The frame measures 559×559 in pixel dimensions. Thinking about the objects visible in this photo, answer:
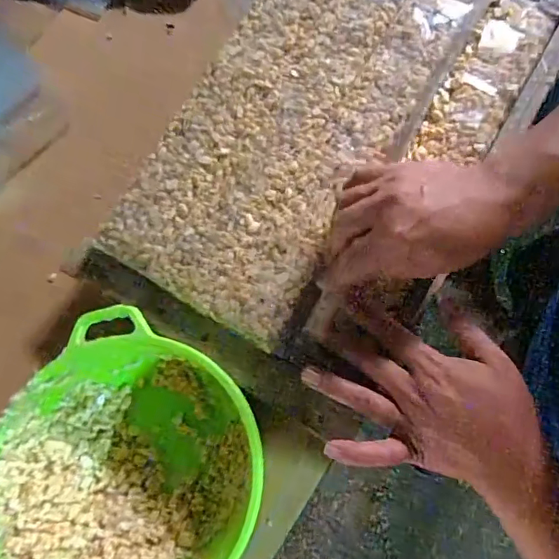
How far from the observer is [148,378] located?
487 mm

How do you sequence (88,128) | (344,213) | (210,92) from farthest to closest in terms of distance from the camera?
1. (88,128)
2. (210,92)
3. (344,213)

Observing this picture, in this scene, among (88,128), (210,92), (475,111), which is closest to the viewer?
(475,111)

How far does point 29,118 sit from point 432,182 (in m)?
0.47

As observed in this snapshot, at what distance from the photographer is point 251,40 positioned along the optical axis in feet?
1.50

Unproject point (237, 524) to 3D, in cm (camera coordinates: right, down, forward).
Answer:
(-3.5, 21.1, 44.2)

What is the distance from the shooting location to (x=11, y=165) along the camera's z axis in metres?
0.57

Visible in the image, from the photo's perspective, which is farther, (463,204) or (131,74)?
(131,74)

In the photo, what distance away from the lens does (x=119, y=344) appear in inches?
16.54

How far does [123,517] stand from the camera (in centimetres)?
44.8

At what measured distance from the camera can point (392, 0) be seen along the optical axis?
449 mm

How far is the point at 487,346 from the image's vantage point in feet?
1.17

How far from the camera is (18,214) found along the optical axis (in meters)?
0.56

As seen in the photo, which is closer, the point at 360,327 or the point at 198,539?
the point at 360,327

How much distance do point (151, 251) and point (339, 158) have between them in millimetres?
183

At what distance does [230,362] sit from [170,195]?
15.6 cm

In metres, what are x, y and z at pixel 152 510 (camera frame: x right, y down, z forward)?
(-0.111, 0.205, 0.461)

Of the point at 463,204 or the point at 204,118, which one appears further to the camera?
the point at 204,118

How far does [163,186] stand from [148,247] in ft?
0.18

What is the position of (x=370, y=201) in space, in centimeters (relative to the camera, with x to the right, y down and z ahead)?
(6.4, -5.4, 33.4)

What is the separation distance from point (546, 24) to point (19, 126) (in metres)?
0.56

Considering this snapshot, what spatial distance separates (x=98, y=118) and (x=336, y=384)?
15.85 inches

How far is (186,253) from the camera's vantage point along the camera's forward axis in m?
0.43
